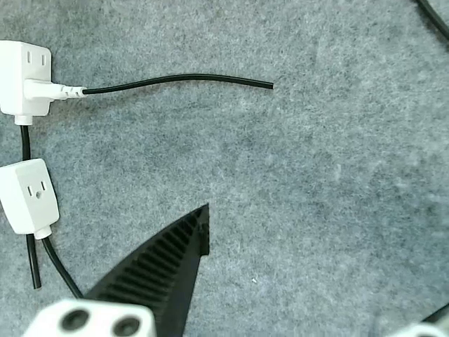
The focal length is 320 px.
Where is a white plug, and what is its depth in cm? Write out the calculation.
Location: (27, 192)
Edges: (18, 163), (39, 239)
Span in pixels = √((39 − 18)² + (239 − 163)²) = 79 px
Real span ≈ 5.7 cm
Depth = focal length × real span / span in pixels = 320 × 5.7 / 79 = 23.1 cm
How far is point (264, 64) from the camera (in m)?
0.197
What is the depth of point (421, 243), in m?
0.181
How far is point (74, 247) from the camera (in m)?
0.239
